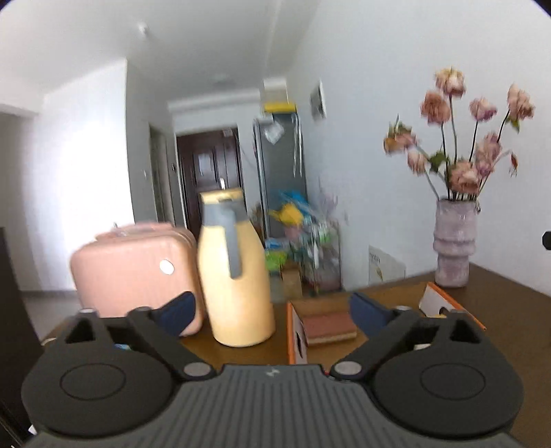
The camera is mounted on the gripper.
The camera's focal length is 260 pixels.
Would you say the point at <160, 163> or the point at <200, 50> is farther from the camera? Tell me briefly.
I'd go with the point at <160, 163>.

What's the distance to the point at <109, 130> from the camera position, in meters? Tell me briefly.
About 2.21m.

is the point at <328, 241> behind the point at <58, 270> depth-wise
no

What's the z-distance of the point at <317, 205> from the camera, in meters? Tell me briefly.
Around 2.73m.

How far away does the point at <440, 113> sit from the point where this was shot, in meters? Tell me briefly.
Around 0.40m.

